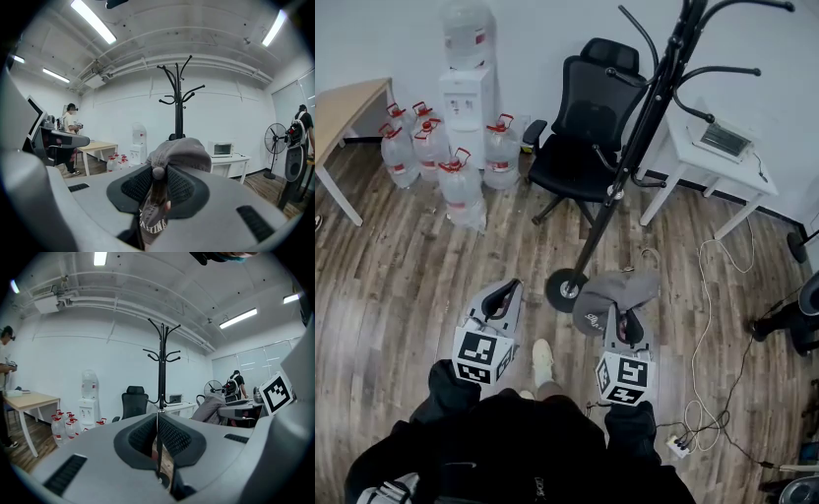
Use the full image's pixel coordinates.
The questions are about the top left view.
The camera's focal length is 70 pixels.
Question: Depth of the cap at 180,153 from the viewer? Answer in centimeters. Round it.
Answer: 10

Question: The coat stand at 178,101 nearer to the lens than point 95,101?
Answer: yes

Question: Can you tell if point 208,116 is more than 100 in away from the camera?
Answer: no

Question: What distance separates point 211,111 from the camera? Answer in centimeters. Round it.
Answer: 155

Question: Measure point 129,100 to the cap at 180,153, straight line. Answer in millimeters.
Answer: 2387

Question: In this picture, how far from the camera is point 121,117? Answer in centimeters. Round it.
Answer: 214

